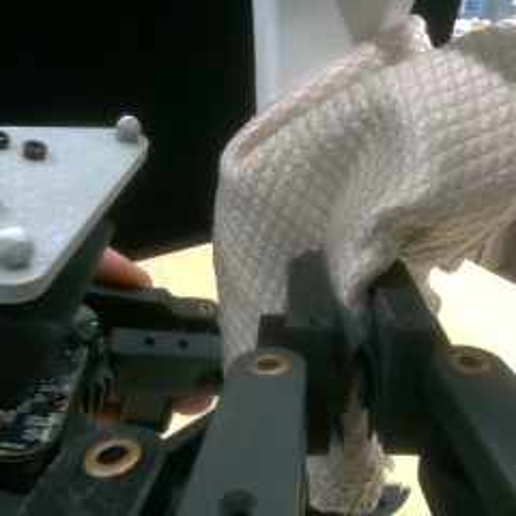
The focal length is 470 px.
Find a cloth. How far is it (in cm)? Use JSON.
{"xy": [405, 162], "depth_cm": 8.3}
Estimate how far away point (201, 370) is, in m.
0.147
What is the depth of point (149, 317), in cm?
14.9
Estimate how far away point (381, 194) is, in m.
0.085
